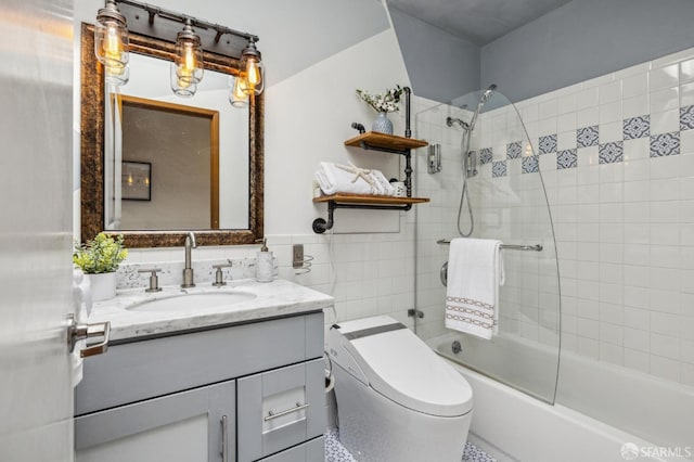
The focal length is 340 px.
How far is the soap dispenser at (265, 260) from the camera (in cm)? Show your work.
Edges: (264, 237), (264, 282)
Actual size ≈ 19.6 cm
Size in the image = 282 - 237 = 45 px
Distance from the camera = focal length × actual size / size in the image = 340 × 19.6 / 45 = 148.1 cm
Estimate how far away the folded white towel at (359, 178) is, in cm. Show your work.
Edges: (314, 178), (387, 178)
Actual size ≈ 36.2 cm
Size in the image = 387 - 314 = 73 px
Distance from the camera = focal length × actual size / size in the image = 340 × 36.2 / 73 = 168.6 cm
